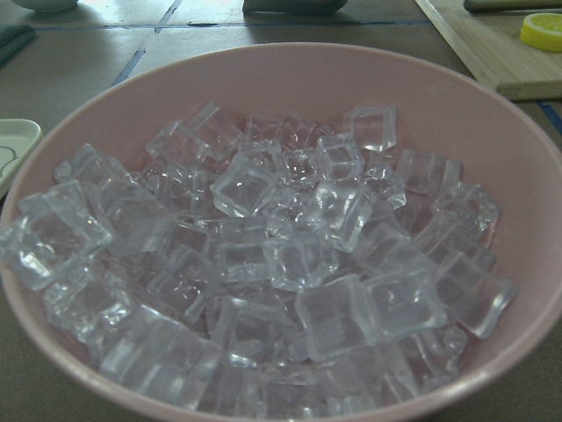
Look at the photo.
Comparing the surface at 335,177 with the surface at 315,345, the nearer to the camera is the surface at 315,345.
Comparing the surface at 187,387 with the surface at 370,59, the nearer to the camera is the surface at 187,387.
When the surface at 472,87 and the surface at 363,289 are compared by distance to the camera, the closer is the surface at 363,289.
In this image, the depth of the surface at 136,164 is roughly 9 inches.
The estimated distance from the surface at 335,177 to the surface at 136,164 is 4 inches.
